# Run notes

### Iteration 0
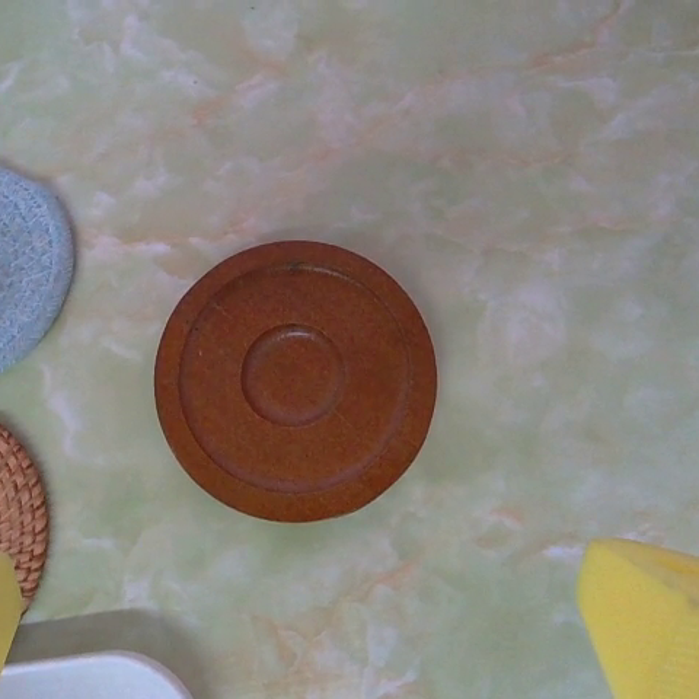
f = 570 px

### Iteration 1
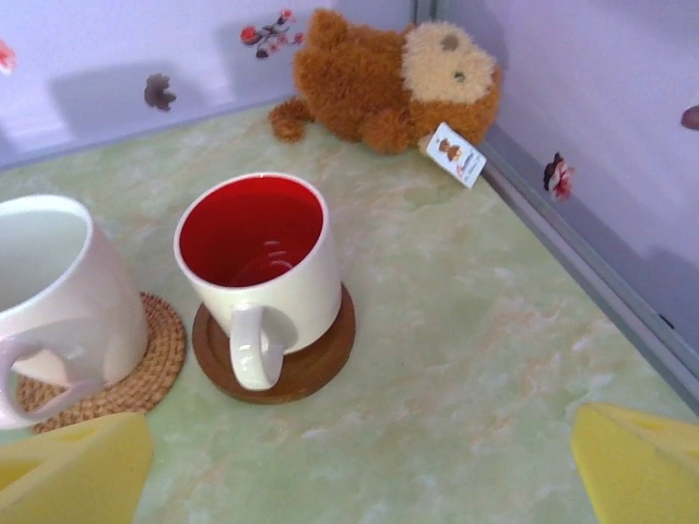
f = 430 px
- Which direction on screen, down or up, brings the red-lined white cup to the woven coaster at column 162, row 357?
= down
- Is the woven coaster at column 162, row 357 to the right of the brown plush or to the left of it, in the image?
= left
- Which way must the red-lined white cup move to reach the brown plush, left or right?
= right
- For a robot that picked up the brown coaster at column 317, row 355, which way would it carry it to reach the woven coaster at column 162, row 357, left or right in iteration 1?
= left
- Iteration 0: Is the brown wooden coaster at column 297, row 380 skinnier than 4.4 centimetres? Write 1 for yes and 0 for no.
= 0
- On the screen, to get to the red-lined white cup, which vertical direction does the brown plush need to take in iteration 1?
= down
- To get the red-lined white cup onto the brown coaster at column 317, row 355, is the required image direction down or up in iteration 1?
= down
